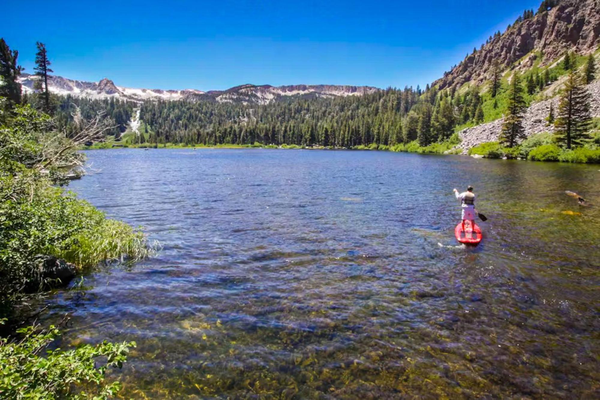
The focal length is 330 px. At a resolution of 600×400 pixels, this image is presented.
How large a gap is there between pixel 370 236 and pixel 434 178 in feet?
116

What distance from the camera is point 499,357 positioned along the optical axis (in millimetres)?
9297

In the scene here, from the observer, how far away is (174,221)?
24.8m

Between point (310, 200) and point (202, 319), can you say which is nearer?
point (202, 319)

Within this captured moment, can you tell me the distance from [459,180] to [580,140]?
47.4 m

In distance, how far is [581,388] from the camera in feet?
26.6

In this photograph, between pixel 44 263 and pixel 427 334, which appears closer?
pixel 427 334

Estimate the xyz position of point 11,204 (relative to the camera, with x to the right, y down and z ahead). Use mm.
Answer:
(-9153, 143, 10344)

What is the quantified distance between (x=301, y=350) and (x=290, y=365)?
2.30 feet

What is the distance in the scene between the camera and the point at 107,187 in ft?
135

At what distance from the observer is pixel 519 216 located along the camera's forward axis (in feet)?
83.0

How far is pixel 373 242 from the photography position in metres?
19.8

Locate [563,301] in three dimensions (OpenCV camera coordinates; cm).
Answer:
(1000, 383, 1236)

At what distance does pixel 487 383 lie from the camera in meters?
8.36

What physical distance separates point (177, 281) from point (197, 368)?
610cm

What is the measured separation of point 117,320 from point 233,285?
4.44 metres

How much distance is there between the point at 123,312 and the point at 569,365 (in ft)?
45.8

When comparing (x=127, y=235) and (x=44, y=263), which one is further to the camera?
(x=127, y=235)

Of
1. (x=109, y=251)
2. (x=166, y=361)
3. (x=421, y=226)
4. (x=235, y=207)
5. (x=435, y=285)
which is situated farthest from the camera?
(x=235, y=207)

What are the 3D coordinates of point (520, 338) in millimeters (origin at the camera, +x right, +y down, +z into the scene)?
(6862, 4312, 10164)

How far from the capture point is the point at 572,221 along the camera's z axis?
2342cm

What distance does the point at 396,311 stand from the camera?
11820 mm

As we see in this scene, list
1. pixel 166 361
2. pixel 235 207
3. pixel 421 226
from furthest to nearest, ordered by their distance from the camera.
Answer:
pixel 235 207 → pixel 421 226 → pixel 166 361
